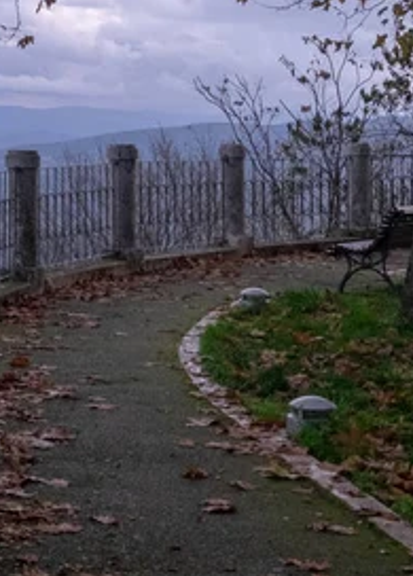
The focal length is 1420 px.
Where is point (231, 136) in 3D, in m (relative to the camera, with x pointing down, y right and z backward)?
(-2.65, 0.45, -24.71)

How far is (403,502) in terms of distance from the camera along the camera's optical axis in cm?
772

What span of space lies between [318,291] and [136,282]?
10.6 feet

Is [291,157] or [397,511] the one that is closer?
[397,511]

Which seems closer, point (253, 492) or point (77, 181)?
point (253, 492)

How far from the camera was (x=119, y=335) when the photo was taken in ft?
44.6

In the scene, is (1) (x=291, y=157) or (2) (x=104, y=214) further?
(1) (x=291, y=157)

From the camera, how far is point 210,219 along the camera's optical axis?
74.2 feet

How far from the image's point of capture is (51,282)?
56.2 ft

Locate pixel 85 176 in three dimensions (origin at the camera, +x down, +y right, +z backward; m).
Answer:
(-1.49, -1.62, -18.90)

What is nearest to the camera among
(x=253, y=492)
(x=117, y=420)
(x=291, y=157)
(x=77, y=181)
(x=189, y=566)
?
(x=189, y=566)

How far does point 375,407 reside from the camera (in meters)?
9.79

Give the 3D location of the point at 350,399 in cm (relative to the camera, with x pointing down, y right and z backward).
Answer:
(77, 100, -1001)

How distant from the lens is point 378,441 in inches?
353

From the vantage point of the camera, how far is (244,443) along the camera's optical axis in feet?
29.9

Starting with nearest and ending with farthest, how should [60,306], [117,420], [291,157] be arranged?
[117,420] → [60,306] → [291,157]

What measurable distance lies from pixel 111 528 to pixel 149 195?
14.4 m

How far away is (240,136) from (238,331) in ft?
39.3

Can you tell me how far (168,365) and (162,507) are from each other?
4413 mm

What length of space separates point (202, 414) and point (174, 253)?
1091 cm

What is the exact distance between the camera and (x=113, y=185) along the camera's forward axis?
19.3 m

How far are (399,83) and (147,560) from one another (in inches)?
818

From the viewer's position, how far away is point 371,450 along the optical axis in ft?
28.9
